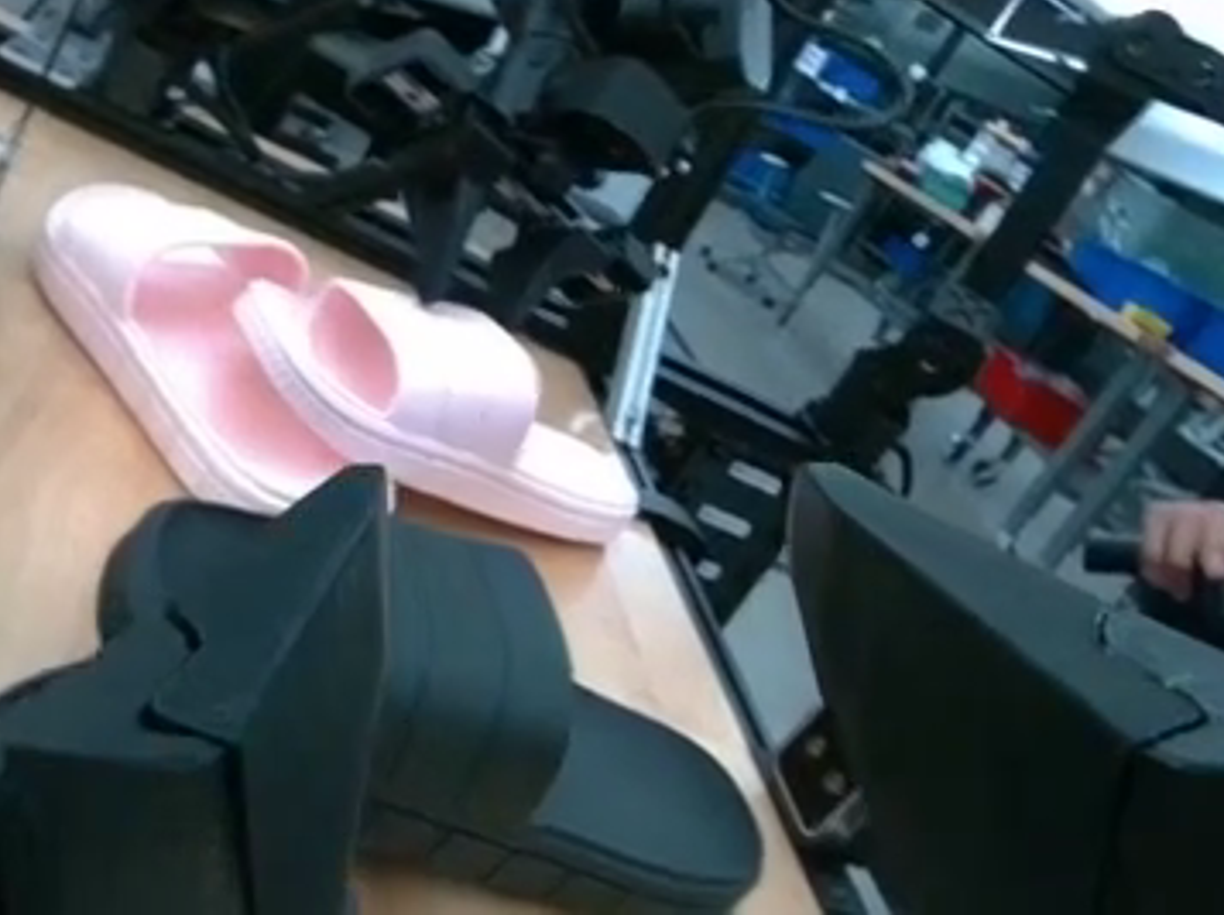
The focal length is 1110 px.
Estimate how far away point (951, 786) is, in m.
0.076
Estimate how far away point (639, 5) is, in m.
0.546
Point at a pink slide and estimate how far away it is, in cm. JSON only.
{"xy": [406, 378], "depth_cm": 44.6}
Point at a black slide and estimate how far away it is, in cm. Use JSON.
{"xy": [553, 800], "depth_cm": 32.3}
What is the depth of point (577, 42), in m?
0.554
